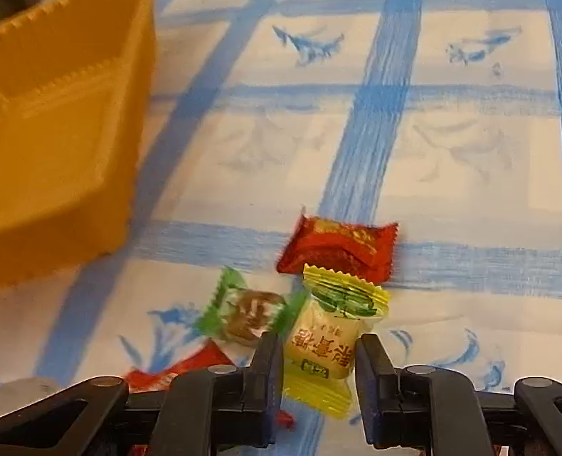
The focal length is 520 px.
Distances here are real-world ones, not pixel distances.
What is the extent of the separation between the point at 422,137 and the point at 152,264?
0.150 m

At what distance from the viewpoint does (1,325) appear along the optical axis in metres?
0.264

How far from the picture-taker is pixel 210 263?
0.820ft

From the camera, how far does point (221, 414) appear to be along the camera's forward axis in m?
0.087

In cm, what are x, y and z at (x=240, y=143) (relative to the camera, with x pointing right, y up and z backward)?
(-2.3, 4.8, -30.0)

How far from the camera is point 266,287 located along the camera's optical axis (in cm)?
23.3

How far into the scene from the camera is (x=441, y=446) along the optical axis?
0.068m

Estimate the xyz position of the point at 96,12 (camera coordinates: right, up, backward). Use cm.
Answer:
(-15.3, 17.4, -39.0)

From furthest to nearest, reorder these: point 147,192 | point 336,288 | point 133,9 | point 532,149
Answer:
point 133,9 > point 147,192 > point 532,149 > point 336,288

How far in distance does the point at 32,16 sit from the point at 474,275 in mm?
393

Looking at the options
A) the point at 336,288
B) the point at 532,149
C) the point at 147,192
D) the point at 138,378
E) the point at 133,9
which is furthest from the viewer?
the point at 133,9

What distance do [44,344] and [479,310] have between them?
206 mm

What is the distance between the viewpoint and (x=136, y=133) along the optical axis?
31.0 cm

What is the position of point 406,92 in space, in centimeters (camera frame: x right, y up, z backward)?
(7.0, 7.7, -28.9)

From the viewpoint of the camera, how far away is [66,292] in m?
0.264

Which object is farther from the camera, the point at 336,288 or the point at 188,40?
the point at 188,40

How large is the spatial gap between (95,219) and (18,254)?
0.052 m

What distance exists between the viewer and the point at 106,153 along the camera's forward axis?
215 mm

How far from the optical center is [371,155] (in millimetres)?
265

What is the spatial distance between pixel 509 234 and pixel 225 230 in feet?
0.437

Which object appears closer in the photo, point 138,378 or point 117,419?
point 117,419

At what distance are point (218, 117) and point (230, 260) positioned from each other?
0.111 m

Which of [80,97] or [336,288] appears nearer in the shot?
[336,288]
